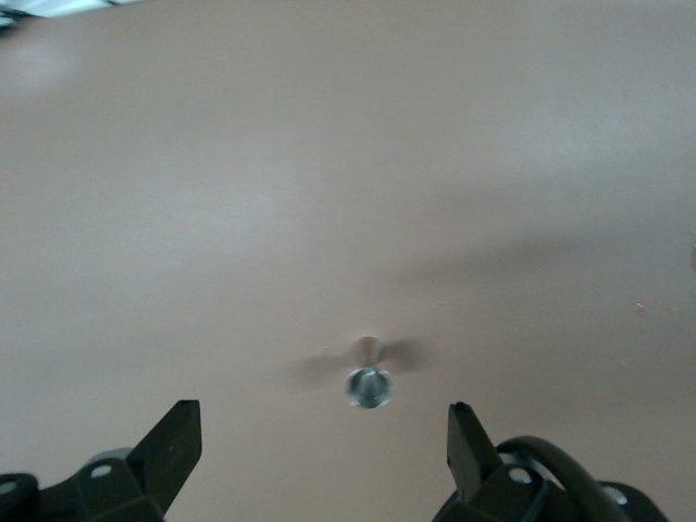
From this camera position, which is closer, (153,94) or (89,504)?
(89,504)

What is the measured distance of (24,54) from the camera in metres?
0.516

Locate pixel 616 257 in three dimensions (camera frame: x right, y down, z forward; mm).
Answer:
(341, -11, 539)

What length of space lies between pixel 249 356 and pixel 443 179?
1.127ft

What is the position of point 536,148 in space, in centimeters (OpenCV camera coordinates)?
(23.0, -14.6, 52.1)

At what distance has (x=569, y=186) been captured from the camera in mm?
527

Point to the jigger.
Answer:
[368, 384]

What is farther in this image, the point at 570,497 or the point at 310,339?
the point at 310,339

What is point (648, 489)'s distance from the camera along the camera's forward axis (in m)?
0.585

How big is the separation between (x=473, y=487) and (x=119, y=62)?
599mm

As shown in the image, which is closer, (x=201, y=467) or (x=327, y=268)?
(x=327, y=268)

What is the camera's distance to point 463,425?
0.429 feet

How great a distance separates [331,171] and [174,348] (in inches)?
12.48

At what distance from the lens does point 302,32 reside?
0.506 metres

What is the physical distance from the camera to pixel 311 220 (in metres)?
0.540

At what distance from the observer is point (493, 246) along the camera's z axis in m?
0.540

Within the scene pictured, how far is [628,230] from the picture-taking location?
0.534m

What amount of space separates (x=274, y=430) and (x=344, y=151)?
0.387 meters
